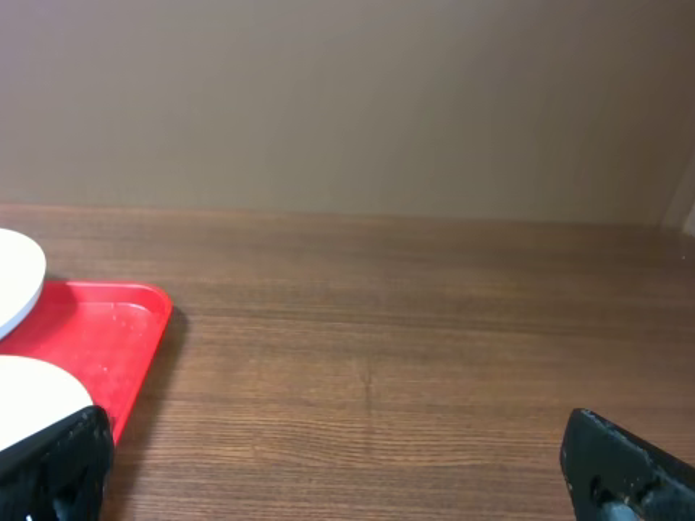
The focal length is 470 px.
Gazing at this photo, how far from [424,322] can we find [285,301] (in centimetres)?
12.8

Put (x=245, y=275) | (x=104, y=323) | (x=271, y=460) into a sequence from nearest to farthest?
1. (x=271, y=460)
2. (x=104, y=323)
3. (x=245, y=275)

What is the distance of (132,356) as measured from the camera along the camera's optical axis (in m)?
0.351

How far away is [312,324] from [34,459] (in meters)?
0.337

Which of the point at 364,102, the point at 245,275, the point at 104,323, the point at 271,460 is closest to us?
the point at 271,460

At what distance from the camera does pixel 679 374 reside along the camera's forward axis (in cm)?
38.6

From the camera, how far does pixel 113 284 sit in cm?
40.4

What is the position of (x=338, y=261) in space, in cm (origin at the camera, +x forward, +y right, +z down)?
(50.8, -1.0, 0.1)

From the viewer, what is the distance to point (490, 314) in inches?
17.34

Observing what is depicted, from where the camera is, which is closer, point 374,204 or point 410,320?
point 410,320

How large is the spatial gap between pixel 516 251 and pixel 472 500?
0.351 m

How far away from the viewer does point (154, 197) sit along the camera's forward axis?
590mm

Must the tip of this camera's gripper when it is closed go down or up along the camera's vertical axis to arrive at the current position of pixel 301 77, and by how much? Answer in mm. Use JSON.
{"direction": "up", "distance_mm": 243}

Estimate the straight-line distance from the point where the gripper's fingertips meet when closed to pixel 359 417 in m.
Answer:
0.237

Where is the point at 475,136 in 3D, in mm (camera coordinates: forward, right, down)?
(584, 159, -153)

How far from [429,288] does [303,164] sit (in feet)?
0.753

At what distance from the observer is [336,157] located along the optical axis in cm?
58.3

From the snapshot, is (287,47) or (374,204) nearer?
(287,47)

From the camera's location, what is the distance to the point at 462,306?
1.474 ft

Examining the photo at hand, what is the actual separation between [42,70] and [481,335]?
21.25 inches

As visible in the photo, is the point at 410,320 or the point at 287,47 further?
the point at 287,47

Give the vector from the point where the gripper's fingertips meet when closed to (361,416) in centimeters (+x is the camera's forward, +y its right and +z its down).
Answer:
(22.7, 1.2, 7.2)

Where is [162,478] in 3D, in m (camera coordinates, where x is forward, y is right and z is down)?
(0.268, -0.107, 0.126)

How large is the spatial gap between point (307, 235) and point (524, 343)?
269 mm

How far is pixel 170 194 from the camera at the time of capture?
590 millimetres

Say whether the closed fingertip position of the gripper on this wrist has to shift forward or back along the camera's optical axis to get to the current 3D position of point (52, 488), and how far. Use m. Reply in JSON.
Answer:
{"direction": "back", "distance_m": 0.020}

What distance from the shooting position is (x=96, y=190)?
0.580 m
